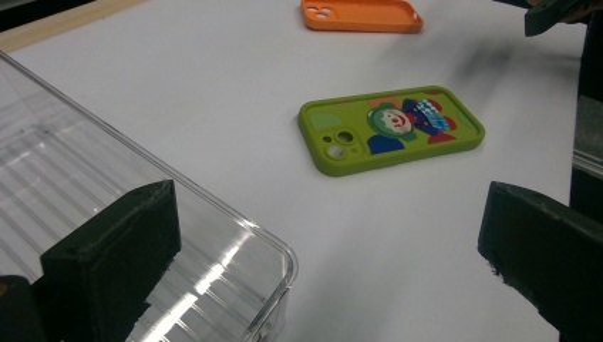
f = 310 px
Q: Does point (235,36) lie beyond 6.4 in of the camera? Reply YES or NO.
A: YES
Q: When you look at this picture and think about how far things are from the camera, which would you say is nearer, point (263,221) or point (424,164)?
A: point (263,221)
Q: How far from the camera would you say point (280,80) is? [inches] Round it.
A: 12
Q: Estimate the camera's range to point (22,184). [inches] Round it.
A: 8
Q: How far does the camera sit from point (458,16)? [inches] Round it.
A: 17
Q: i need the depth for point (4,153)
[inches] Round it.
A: 9
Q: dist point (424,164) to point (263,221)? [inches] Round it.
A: 5
